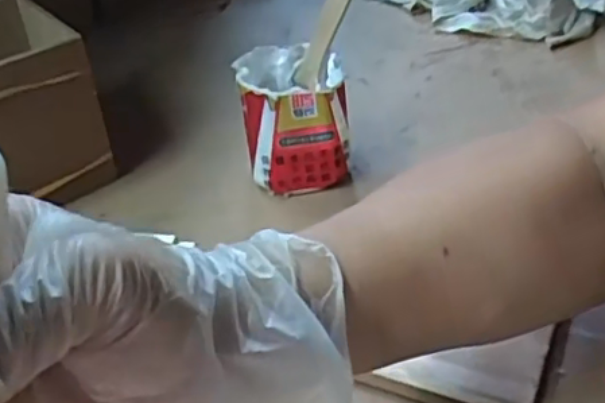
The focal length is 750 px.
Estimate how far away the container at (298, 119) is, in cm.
49.7
